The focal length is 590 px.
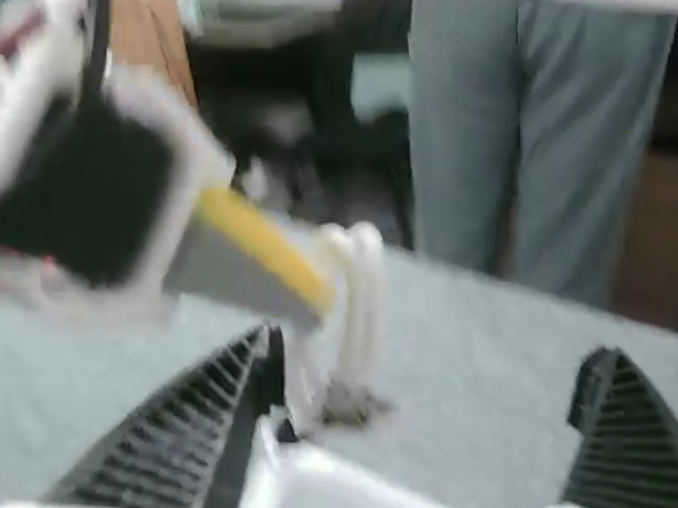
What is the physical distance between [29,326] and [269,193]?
167.9 cm

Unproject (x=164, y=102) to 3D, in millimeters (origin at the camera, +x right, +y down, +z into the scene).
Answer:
(-35, -30, 116)

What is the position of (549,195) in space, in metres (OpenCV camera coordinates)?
(0.327, -0.091, 0.922)

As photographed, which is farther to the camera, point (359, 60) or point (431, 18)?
point (359, 60)

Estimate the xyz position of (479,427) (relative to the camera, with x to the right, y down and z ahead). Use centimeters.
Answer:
(10.1, 12.5, 43.0)

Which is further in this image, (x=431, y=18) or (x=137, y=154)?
(x=431, y=18)

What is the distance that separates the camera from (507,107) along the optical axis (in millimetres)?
878

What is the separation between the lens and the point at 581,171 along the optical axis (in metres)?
0.875

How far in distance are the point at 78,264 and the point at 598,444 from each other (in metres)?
0.099

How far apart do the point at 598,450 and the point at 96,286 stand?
95 millimetres

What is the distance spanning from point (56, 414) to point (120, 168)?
0.432 meters

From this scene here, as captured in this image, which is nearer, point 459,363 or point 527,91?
point 459,363

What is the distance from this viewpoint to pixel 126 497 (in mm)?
83

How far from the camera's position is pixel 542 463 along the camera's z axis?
40.1cm

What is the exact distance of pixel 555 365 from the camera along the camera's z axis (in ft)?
1.569

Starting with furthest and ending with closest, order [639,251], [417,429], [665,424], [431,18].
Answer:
[639,251], [431,18], [417,429], [665,424]

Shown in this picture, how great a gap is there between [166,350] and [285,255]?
1.374 feet

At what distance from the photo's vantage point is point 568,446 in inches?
16.18

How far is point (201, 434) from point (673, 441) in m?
0.074

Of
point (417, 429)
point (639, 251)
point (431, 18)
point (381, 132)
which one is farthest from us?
point (381, 132)

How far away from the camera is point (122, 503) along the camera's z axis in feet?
0.269

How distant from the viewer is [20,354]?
0.542m

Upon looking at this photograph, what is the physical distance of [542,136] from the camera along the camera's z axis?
2.861 ft
